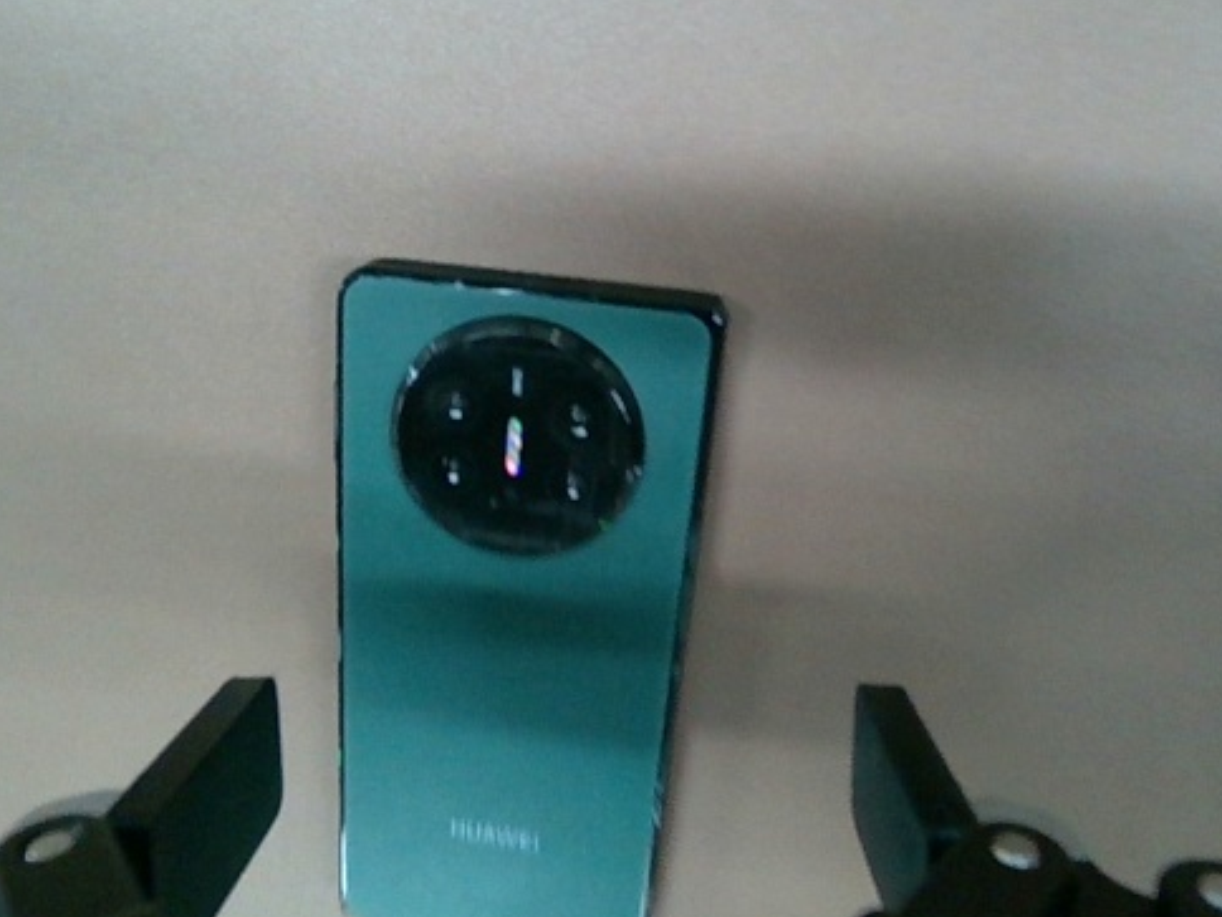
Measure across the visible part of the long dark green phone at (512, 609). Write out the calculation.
Physical span ≈ 6.9 cm
Endpoints: (341, 591), (682, 628)
Apparent span = √((682 − 341)² + (628 − 591)²) = 343 px
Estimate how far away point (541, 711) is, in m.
0.202
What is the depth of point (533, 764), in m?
0.206
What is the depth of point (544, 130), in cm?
17.8
